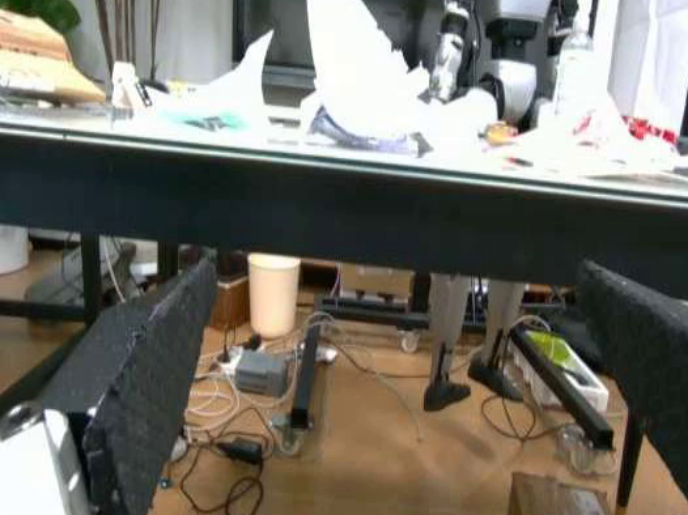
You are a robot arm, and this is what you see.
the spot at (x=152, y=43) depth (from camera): 8 ft
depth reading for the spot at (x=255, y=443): 4 ft
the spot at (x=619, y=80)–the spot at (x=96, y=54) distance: 10 ft
